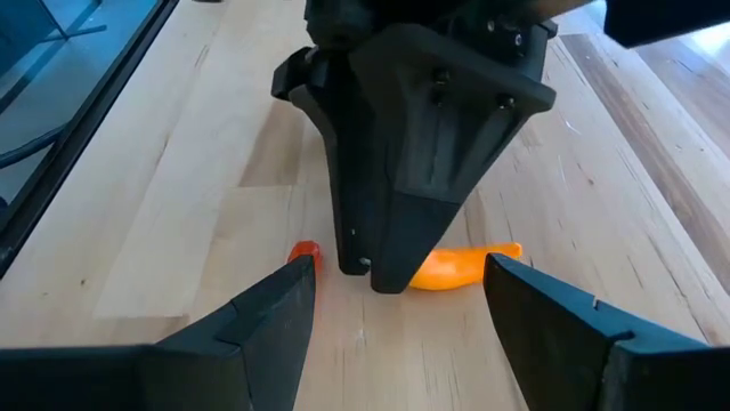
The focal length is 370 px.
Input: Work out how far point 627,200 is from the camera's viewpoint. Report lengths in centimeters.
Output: 17.7
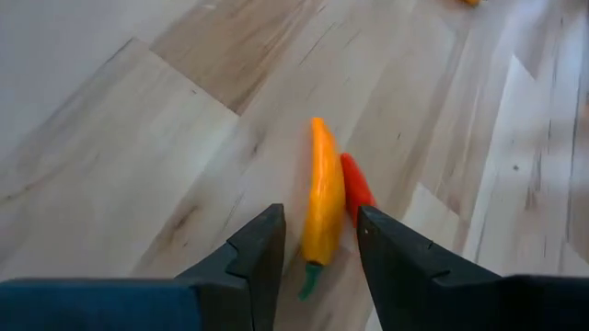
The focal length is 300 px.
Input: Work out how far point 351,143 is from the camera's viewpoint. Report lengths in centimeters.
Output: 13.1
